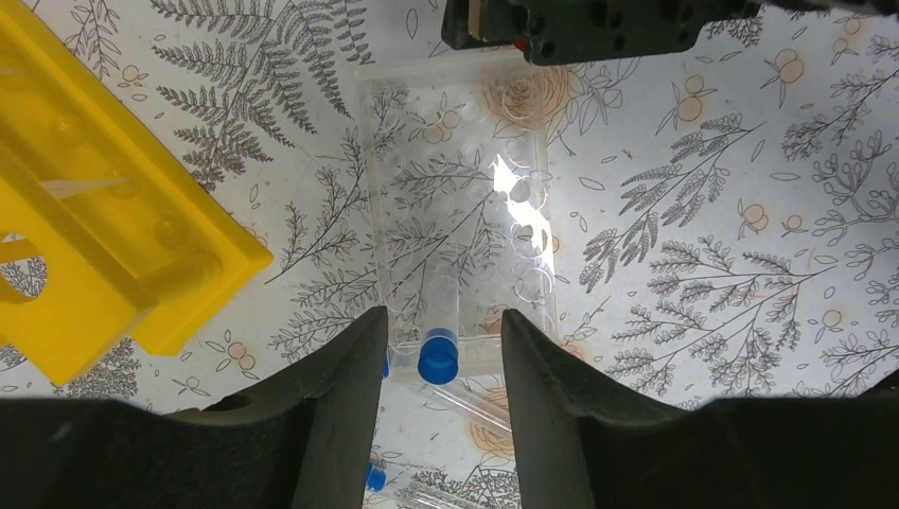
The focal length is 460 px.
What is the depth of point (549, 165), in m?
0.22
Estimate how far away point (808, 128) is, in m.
0.21
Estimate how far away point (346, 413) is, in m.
0.09
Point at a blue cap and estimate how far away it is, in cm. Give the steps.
Position in the image: (438, 355)
Edges: (437, 328), (437, 384)
Span in pixels = 384 - 328 = 56 px
Real span: about 1.8 cm
Distance = focal length * real span / span in pixels = 460 * 1.8 / 56 = 14.8 cm
